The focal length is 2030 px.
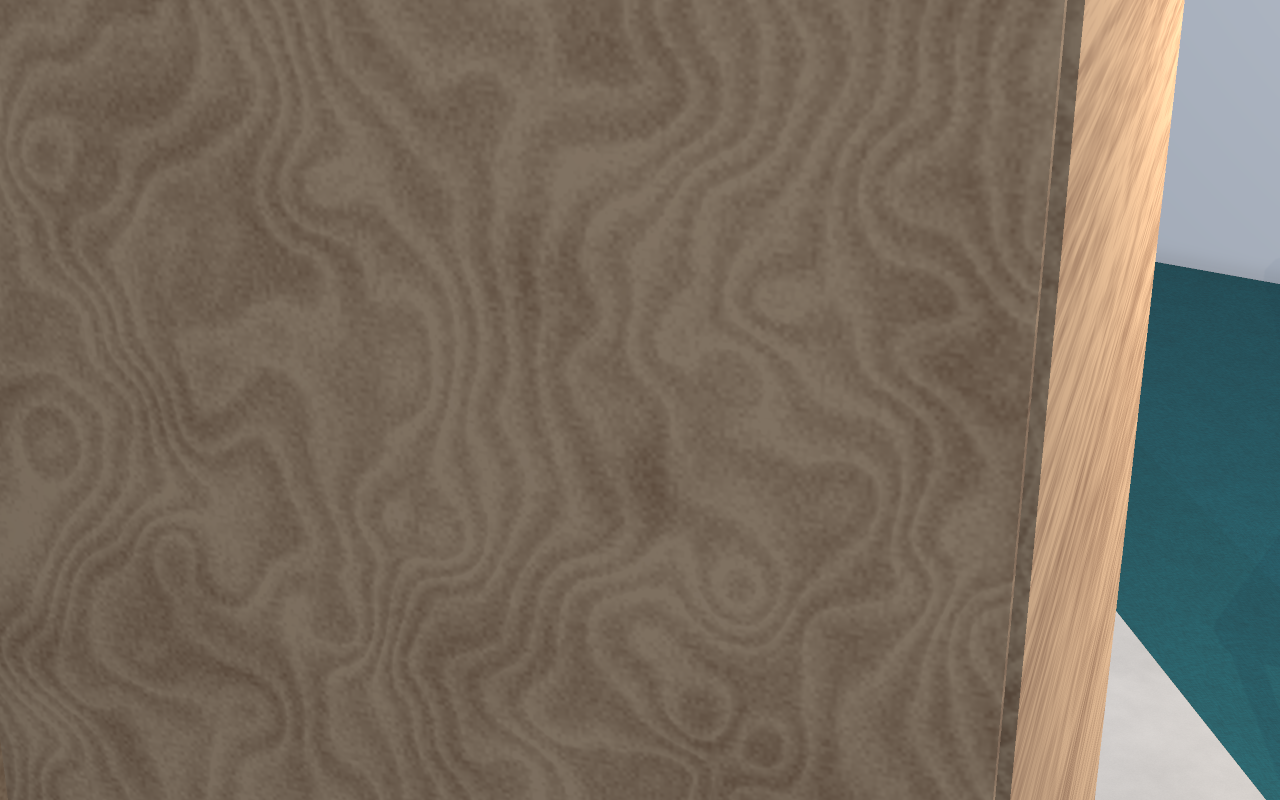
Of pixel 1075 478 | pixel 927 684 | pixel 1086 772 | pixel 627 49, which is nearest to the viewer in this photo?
pixel 627 49

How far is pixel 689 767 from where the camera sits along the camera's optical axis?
0.49 metres

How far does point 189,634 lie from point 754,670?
152 mm

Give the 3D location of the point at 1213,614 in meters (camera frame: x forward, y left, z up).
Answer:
(2.772, -0.784, -0.293)

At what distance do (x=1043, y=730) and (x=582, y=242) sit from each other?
20.4 cm

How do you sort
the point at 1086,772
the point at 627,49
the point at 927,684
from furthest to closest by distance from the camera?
1. the point at 1086,772
2. the point at 927,684
3. the point at 627,49

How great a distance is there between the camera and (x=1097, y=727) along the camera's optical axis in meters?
0.88

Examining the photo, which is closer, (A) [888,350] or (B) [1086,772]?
(A) [888,350]

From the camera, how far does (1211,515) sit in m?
3.06

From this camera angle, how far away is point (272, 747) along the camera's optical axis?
532 millimetres

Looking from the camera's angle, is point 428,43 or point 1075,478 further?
point 1075,478

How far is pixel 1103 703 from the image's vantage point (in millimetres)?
910

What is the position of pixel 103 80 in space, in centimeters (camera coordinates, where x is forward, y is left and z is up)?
(47.4, 12.5, 7.5)

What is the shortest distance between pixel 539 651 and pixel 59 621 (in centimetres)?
13.7

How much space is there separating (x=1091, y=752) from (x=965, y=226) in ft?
1.59

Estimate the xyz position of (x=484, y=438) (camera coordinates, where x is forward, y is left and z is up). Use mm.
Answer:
(478, 37, -9)

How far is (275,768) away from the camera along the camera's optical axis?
534mm

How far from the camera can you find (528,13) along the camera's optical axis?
436 mm

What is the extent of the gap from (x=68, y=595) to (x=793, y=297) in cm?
21.9

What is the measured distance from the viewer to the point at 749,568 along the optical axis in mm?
469

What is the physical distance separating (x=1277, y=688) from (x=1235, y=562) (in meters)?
0.36

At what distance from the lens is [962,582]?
0.45 meters

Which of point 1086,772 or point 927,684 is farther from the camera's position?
point 1086,772
